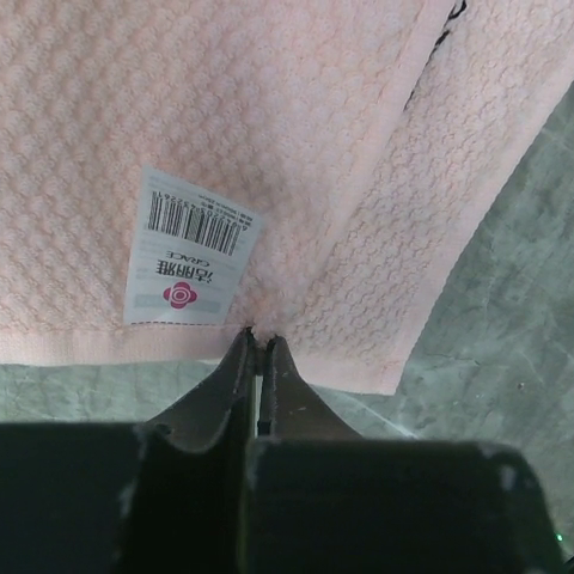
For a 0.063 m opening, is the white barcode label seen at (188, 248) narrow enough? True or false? true
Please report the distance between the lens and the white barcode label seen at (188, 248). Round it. That's 13 cm.
